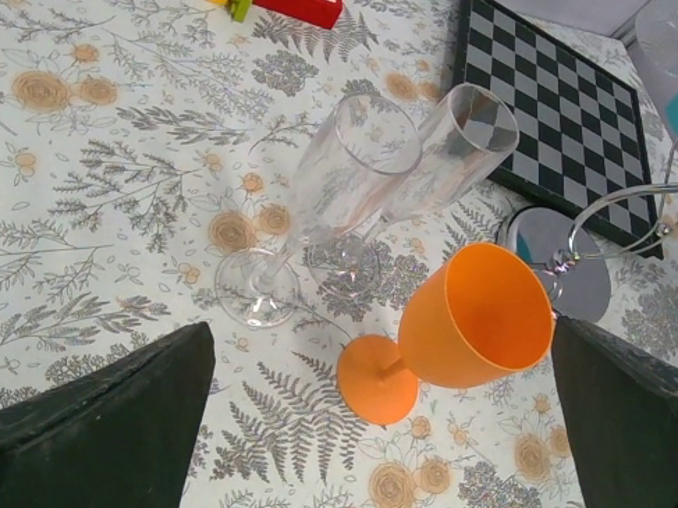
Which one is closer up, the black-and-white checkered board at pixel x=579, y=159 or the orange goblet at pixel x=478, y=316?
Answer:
the orange goblet
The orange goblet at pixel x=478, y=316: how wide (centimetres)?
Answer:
around 6.7 centimeters
